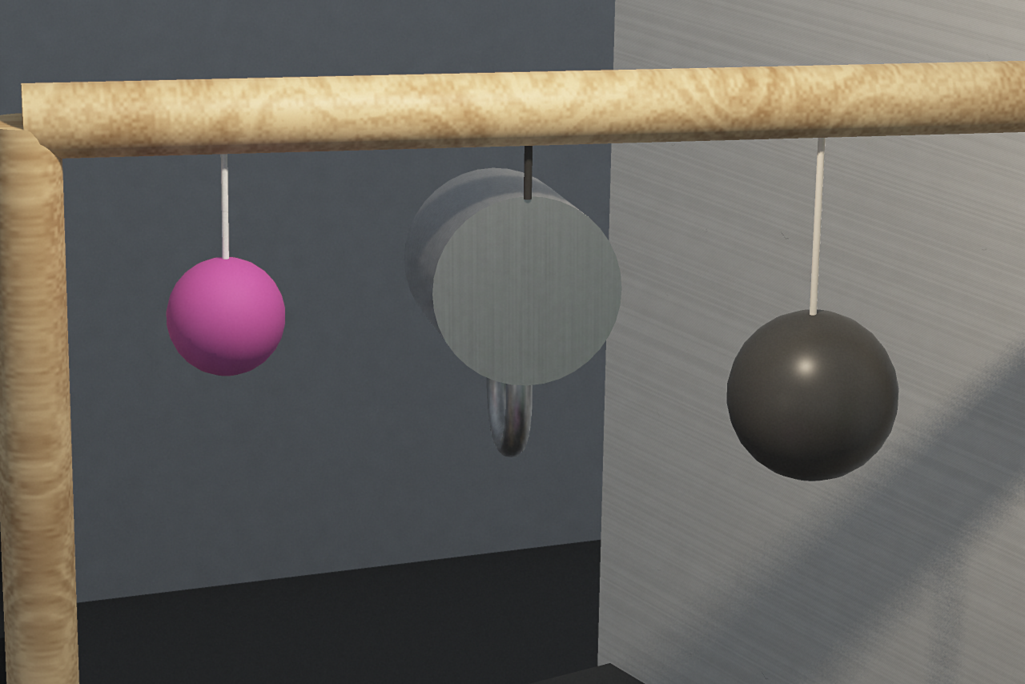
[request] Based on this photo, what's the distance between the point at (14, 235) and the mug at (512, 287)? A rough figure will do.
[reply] 7 inches
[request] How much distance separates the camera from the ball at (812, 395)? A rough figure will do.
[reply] 41 inches
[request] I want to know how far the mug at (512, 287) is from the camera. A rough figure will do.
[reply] 41 inches
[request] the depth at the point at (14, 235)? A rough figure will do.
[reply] 39 inches
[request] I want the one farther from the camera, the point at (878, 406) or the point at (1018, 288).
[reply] the point at (1018, 288)
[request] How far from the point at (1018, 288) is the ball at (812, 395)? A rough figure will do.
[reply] 10 inches
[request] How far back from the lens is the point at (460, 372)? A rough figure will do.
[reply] 155 inches
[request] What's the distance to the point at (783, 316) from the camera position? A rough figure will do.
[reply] 42 inches
